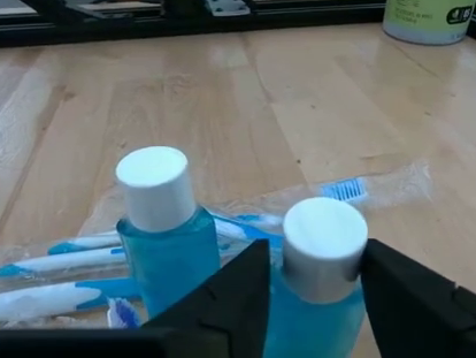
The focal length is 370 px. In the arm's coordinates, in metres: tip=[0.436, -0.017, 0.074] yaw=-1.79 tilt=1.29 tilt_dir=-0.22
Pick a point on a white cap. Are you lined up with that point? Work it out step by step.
White cap: at (324, 226)
Where the gripper would land, going straight down: (314, 252)
Gap right in the picture ≈ 0.002 m
Gap up in the picture ≈ -0.004 m
Picture right, in the arm's axes = (cos(yaw), sin(yaw)) = (cos(-1.79), sin(-1.79)) = (-0.217, -0.976)
Picture up, in the arm's axes = (-sin(yaw), cos(yaw)) = (0.976, -0.217)
Move = gap right × picture right + gap up × picture up = 0.002 × (-0.217, -0.976) + (-0.004) × (0.976, -0.217) = (-0.004, -0.001) m
New position = tip + move = (0.436, -0.017) + (-0.004, -0.001) = (0.432, -0.018) m
Distance to move = √((-0.004)² + (-0.001)²) = 0.004 m
Lined up (within 0.02 m)? 0.004 < 0.02, so yes
